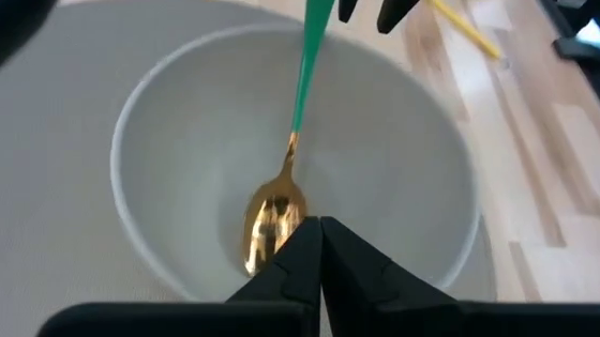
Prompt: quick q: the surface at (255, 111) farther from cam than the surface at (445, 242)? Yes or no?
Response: yes

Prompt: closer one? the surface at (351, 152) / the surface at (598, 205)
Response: the surface at (351, 152)

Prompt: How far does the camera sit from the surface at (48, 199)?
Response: 18.5 cm

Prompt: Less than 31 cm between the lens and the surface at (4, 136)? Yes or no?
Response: yes

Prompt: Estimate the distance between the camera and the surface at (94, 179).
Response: 19.6 cm

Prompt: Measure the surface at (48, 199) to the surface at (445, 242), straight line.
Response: 20.4 cm

